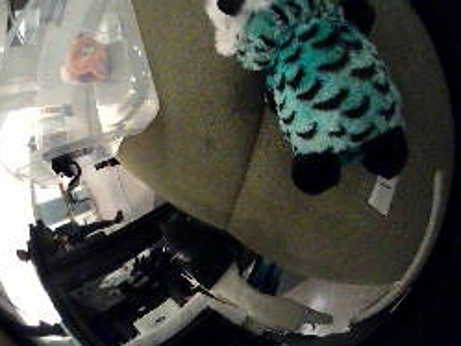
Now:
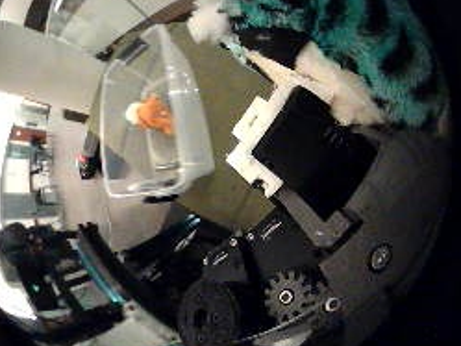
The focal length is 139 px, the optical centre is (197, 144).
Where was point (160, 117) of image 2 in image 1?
[80, 57]
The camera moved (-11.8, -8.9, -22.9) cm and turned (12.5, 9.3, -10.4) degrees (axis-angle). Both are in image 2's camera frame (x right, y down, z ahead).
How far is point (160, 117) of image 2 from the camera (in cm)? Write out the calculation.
In image 1: (80, 57)
Lens distortion: too large to triangulate
Depth ≈ 42.8 cm
